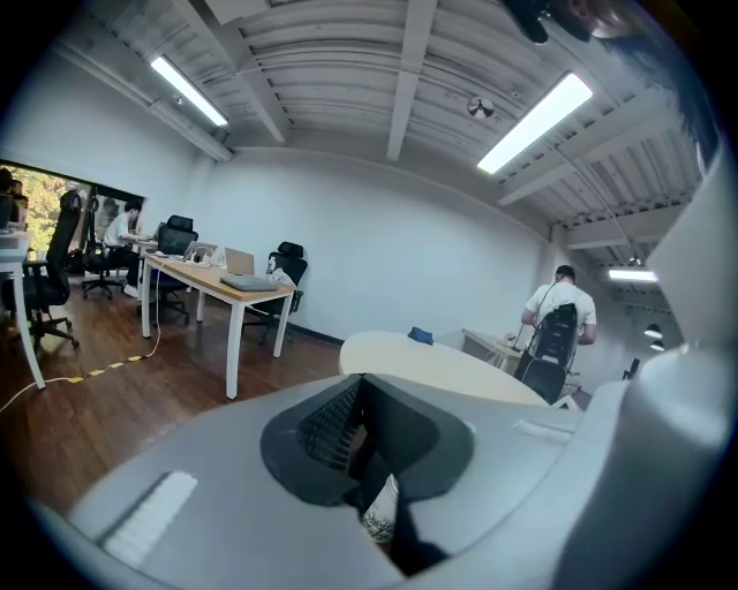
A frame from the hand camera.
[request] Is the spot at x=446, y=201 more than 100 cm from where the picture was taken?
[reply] Yes
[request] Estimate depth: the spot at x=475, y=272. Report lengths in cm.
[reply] 200.6 cm
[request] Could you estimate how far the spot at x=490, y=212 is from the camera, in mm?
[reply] 1910 mm
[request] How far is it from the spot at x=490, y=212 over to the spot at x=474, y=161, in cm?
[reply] 69.7 cm
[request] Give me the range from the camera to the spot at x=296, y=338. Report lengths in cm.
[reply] 199.1 cm
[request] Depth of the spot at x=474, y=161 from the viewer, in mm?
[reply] 1603 mm
